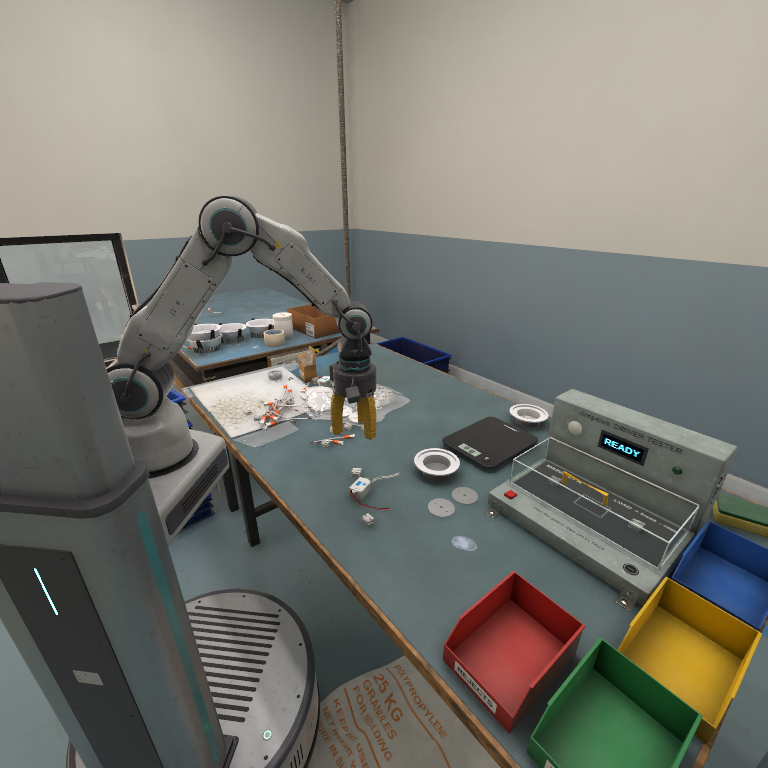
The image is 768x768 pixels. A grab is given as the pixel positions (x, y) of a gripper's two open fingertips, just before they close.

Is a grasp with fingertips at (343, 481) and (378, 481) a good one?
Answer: No

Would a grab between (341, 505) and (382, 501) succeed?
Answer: No

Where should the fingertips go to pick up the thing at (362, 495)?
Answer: [[340, 493], [379, 489]]

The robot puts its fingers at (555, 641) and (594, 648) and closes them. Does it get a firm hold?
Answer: No

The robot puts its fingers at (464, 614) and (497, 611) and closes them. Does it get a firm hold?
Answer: No

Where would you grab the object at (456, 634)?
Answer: [[540, 668], [558, 684]]

